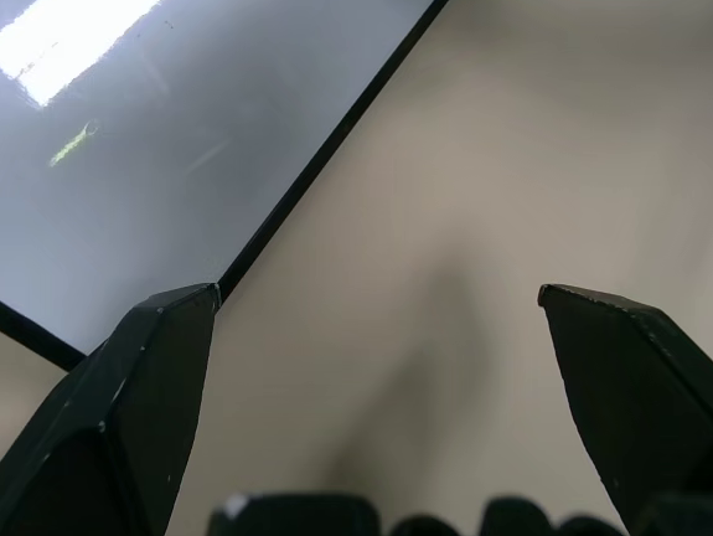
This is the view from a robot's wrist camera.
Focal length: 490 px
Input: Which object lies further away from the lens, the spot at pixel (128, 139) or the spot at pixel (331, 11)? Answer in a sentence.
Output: Of the spot at pixel (128, 139) and the spot at pixel (331, 11), the one sitting further away is the spot at pixel (331, 11).
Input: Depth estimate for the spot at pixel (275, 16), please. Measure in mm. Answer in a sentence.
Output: In this image, the depth of the spot at pixel (275, 16) is roughly 135 millimeters.
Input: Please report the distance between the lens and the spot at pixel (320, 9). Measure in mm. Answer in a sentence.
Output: From the viewpoint of this photo, the spot at pixel (320, 9) is 143 millimeters away.
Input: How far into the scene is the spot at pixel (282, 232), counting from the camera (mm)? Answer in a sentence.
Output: The distance between the lens and the spot at pixel (282, 232) is 131 millimeters.
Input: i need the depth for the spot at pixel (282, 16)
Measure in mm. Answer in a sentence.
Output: In this image, the depth of the spot at pixel (282, 16) is roughly 136 millimeters.
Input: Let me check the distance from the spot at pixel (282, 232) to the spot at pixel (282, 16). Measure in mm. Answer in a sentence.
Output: Between the spot at pixel (282, 232) and the spot at pixel (282, 16), the distance is 62 millimeters.
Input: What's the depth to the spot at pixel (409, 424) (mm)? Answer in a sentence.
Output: Looking through the camera, the spot at pixel (409, 424) is about 131 millimeters away.
